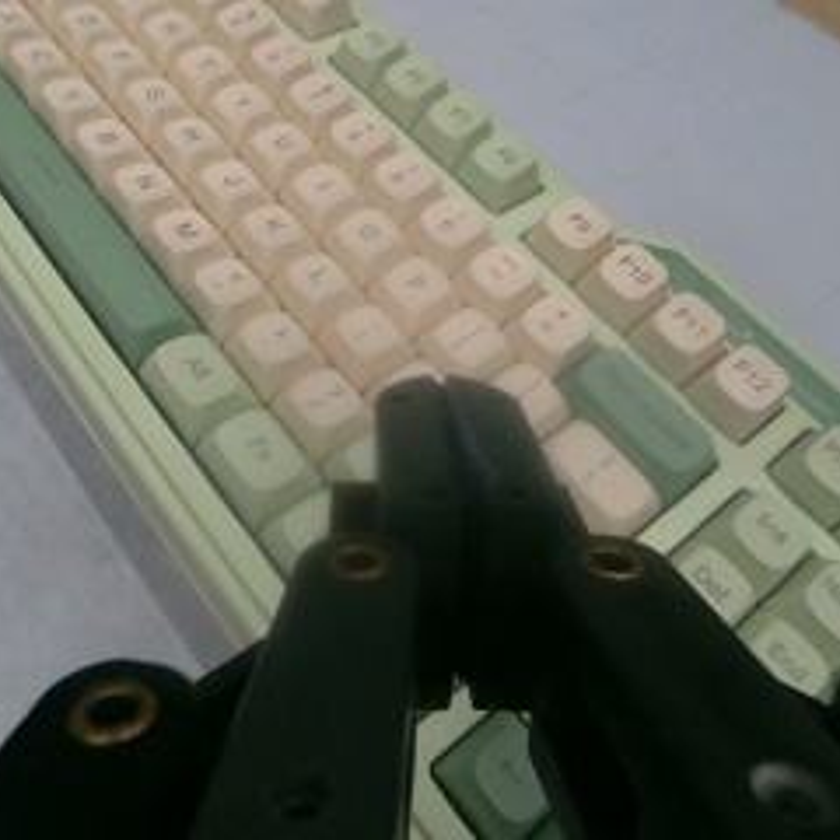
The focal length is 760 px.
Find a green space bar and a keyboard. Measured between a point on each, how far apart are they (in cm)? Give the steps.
Green space bar: at (127, 299), depth ~ 17.0 cm
Keyboard: at (267, 229), depth ~ 18.6 cm
Offset in the image plane ~ 3.5 cm
Depth offset = 18.6 - 17.0 = 1.6 cm
Straight-line distance = sqrt(offset in the image plane**2 + depth offset**2) = sqrt(3.5**2 + 1.6**2) = 3.8 cm
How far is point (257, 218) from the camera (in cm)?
18.7
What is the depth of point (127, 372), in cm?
16.8
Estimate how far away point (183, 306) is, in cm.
17.5
